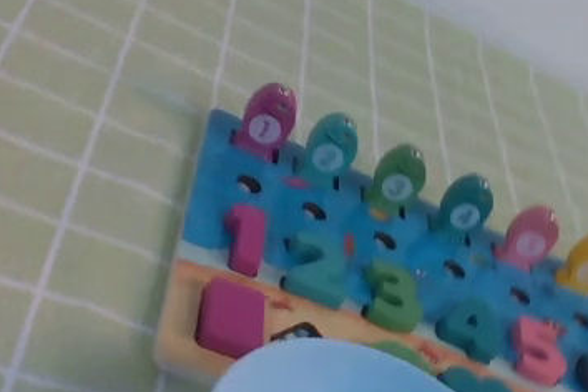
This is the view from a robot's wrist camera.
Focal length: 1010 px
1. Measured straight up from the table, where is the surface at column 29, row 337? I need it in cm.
0.0 centimeters
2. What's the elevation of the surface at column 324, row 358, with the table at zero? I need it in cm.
4.2 centimeters
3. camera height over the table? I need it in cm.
25.9 centimeters
